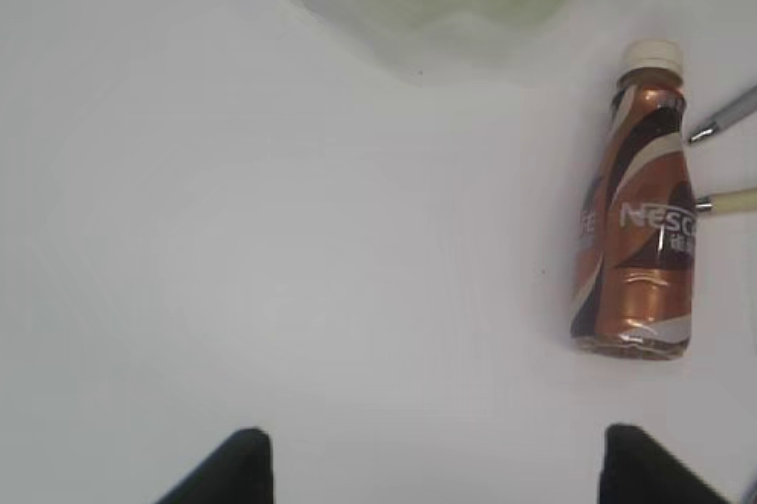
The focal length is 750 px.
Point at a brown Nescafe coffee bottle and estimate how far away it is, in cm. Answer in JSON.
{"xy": [634, 274], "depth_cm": 35.3}
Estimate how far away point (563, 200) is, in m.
0.42
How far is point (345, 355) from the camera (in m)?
0.40
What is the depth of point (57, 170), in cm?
41.8
